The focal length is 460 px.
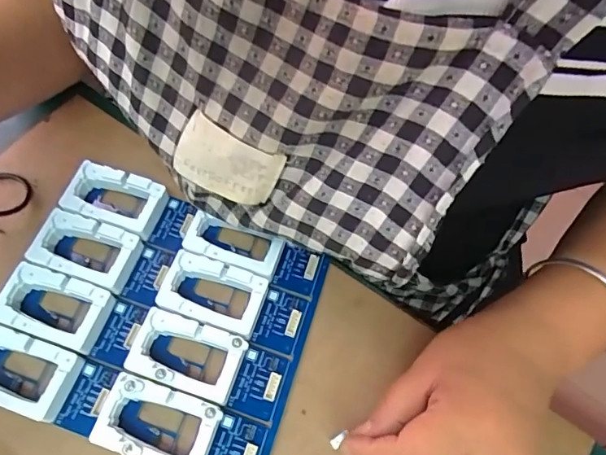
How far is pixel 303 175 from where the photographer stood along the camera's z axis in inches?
9.81

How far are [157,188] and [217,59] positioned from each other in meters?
0.116

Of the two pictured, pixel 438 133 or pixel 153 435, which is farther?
pixel 153 435

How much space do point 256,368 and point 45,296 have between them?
0.143 metres

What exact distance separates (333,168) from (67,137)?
239 millimetres

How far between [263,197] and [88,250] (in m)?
0.136

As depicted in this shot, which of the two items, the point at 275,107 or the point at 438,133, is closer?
the point at 438,133

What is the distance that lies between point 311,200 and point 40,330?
0.589 feet

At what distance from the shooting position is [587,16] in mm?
168

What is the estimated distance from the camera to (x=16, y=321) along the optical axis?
267mm

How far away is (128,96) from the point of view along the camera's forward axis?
25.7 centimetres

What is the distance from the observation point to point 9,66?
28.1cm

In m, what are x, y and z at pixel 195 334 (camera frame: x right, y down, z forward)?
(-0.066, 0.065, 0.276)

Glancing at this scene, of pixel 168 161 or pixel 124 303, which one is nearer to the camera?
pixel 168 161

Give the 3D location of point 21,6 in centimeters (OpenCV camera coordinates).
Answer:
(-19.1, -15.0, 30.5)

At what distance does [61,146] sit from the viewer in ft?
1.153

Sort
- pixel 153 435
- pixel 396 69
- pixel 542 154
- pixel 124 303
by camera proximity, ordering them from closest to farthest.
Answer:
pixel 396 69 < pixel 542 154 < pixel 153 435 < pixel 124 303

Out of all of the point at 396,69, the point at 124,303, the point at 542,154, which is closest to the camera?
the point at 396,69

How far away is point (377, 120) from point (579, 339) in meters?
0.160

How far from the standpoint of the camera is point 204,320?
0.915ft

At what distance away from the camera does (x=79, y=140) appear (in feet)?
1.177

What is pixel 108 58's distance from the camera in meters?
0.248

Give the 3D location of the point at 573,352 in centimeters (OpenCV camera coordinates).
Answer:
(14.1, 6.6, 24.8)
